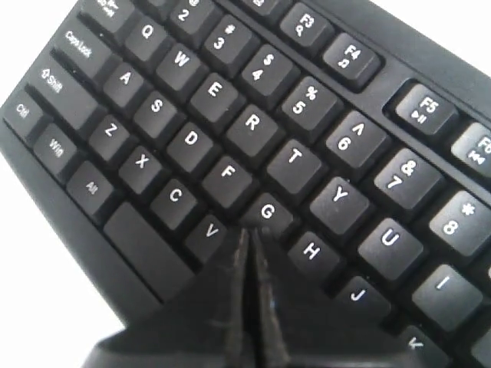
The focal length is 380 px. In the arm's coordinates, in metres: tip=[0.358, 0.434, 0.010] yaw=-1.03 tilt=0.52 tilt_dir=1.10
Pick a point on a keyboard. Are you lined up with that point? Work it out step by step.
Keyboard: pixel (167, 123)
Going straight down, the gripper lands at: (254, 271)
Offset right in the image ≈ -0.035 m
Offset up in the image ≈ 0.051 m
Image right, in the arm's axes = (cos(yaw), sin(yaw)) = (cos(-1.03), sin(-1.03)) = (0.515, -0.857)
Image up, in the arm's axes = (-sin(yaw), cos(yaw)) = (0.857, 0.515)
Move = offset right * image right + offset up * image up = -0.035 * (0.515, -0.857) + 0.051 * (0.857, 0.515) = (0.026, 0.056) m
New position = tip + move = (0.358, 0.434) + (0.026, 0.056) = (0.384, 0.490) m
Length of the move = sqrt(0.026^2 + 0.056^2) = 0.062 m
Lined up (within 0.02 m)? 0.062 >= 0.02, so no
